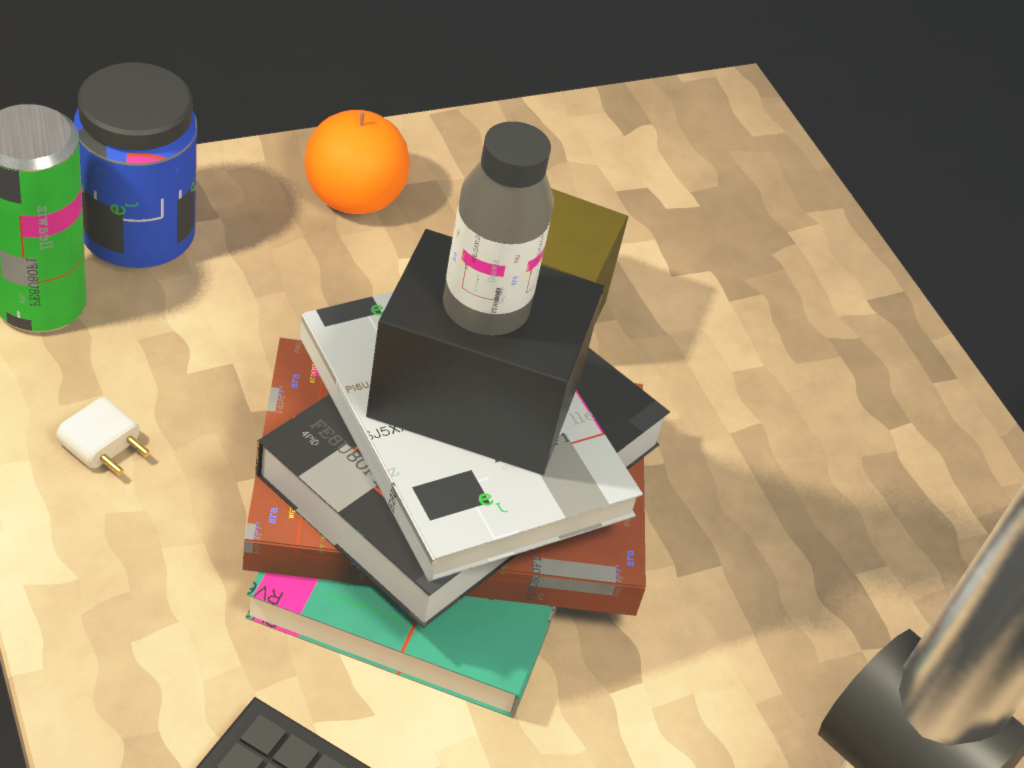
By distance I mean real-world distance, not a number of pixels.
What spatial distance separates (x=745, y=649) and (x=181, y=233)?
1.372ft

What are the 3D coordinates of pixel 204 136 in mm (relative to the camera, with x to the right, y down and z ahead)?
(-402, -324, 2287)

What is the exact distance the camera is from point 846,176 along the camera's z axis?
7.960ft

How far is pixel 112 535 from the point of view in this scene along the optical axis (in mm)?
936

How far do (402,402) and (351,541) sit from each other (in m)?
0.075

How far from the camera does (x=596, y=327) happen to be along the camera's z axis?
3.584ft

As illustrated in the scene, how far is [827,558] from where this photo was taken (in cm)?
99.7

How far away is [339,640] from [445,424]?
0.128 meters

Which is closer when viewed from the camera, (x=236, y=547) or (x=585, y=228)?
(x=236, y=547)

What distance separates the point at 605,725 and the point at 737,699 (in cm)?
7.5

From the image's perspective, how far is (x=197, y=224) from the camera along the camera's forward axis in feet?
3.613

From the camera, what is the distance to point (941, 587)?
0.995 metres

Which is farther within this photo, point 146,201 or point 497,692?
point 146,201

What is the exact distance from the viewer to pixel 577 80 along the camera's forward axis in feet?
8.137

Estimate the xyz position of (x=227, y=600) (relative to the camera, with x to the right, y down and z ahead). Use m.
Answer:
(-0.150, 0.114, 0.920)

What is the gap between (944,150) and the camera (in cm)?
249.7

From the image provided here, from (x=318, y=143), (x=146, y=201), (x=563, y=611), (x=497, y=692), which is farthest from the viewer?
(x=318, y=143)
